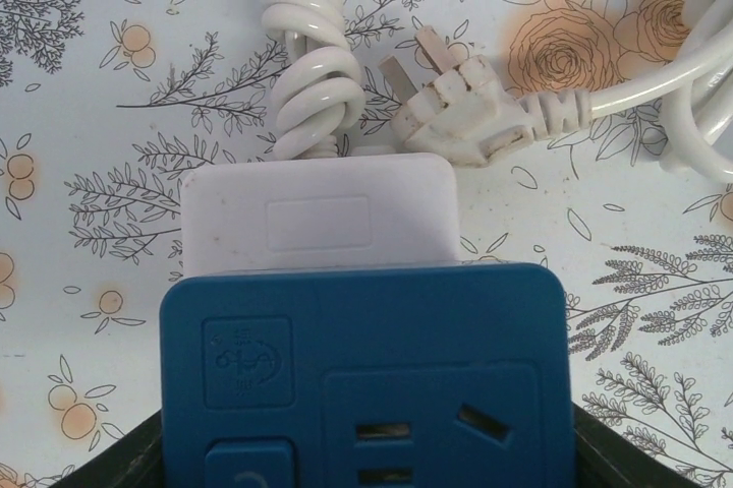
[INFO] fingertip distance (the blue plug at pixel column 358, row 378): 1.5 in
